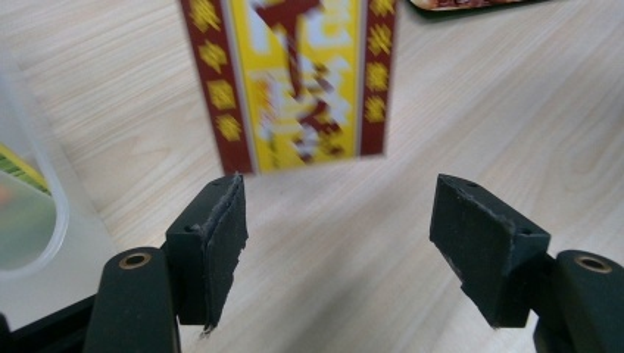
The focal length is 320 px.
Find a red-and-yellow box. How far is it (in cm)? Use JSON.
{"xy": [293, 55], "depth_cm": 11.0}
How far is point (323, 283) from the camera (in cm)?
14.3
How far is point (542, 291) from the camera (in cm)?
6.8
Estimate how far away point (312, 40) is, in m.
0.11
